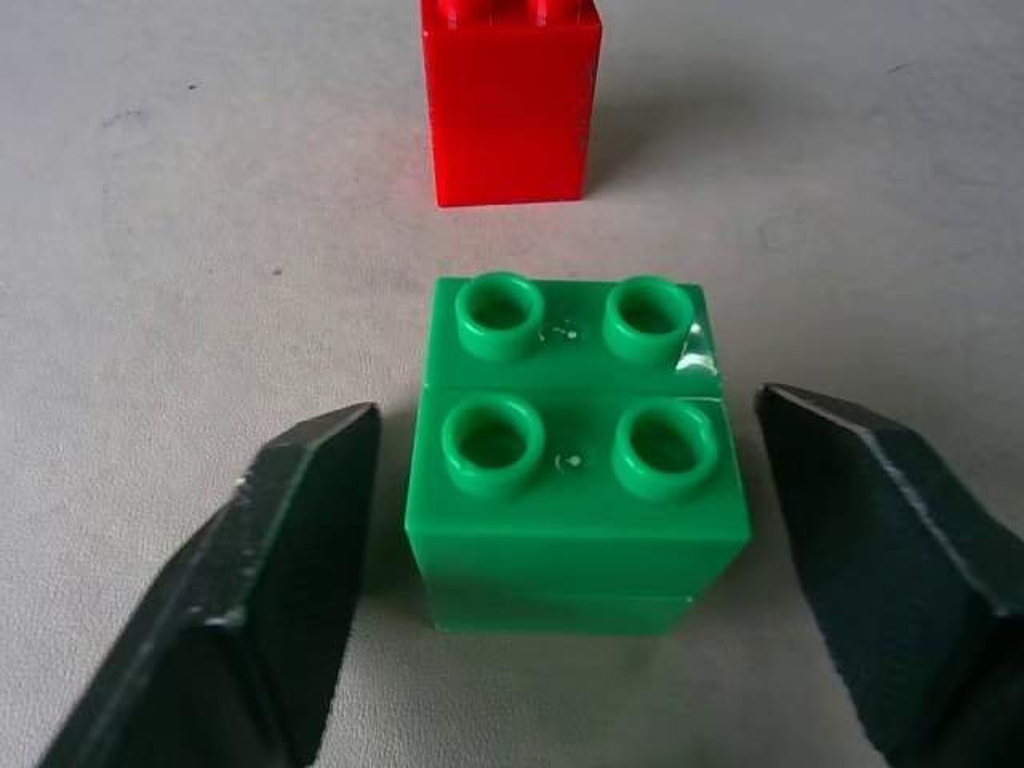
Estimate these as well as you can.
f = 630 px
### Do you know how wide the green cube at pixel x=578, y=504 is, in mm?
36 millimetres

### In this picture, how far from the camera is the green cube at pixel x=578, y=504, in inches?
2.6 inches

